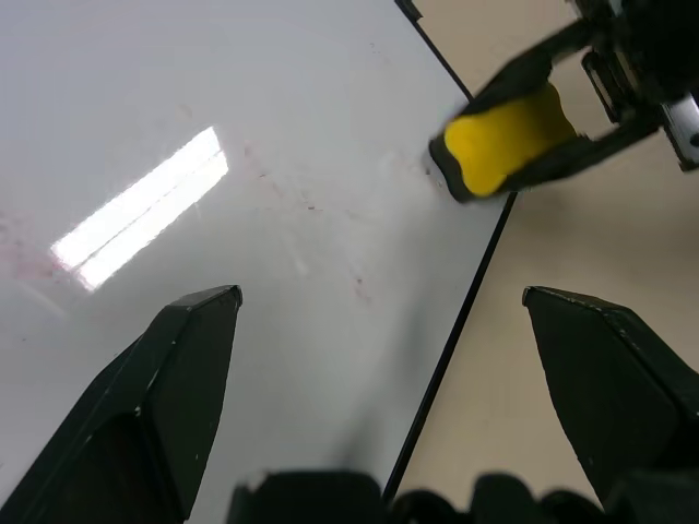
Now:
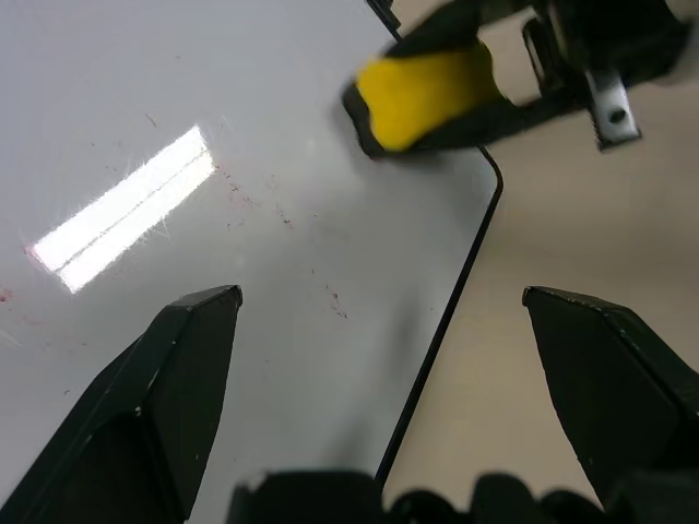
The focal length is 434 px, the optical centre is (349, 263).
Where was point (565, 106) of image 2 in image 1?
moved
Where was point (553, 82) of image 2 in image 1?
moved
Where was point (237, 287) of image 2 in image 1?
on the gripper
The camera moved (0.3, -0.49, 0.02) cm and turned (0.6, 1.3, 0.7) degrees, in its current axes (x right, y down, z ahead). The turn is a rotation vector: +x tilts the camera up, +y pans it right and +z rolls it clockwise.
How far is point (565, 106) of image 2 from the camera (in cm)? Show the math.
Same point in image 1: it moved, so can't triangulate
Depth: about 16.4 cm
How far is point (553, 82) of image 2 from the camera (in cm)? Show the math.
Same point in image 1: it moved, so can't triangulate
Depth: about 16.5 cm
